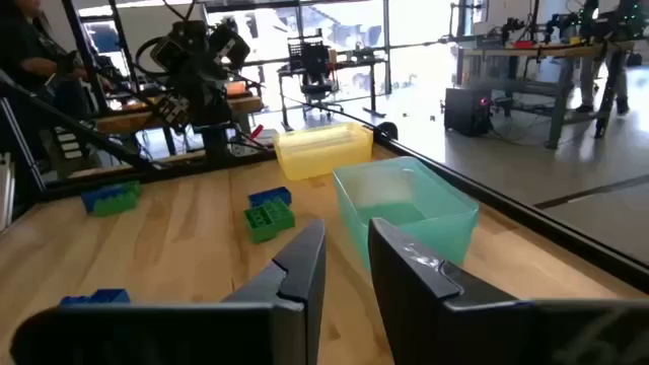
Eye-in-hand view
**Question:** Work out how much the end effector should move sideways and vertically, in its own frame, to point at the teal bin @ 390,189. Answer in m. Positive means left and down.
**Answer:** -0.090, +0.131

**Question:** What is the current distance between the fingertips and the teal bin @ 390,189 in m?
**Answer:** 0.399

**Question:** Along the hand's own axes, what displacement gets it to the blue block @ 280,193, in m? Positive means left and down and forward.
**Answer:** +0.080, +0.149, +0.393

